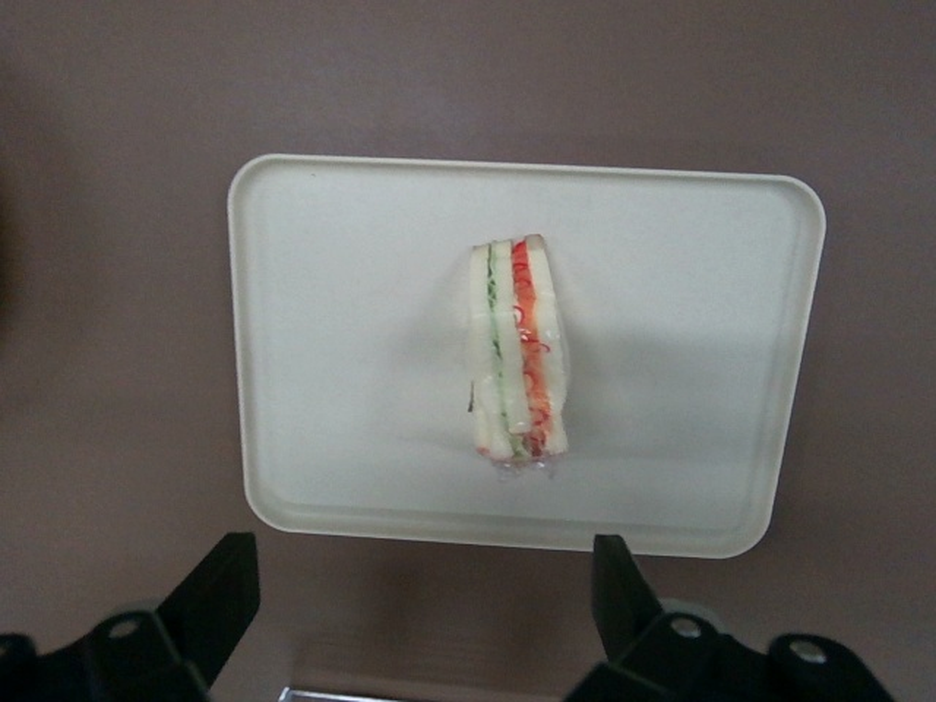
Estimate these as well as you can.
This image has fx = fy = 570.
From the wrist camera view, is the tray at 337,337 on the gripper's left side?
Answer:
yep
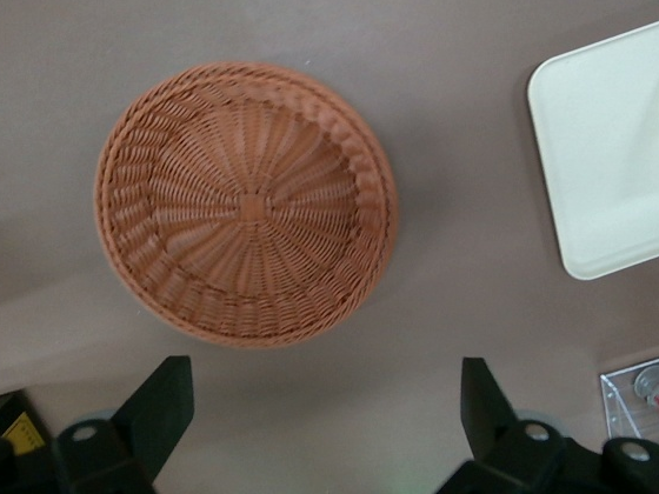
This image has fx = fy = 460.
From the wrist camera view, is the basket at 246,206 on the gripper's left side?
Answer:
yep
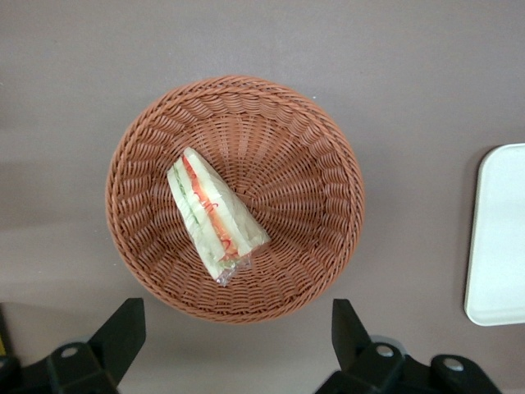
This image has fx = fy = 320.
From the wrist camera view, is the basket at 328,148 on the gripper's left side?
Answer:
nope
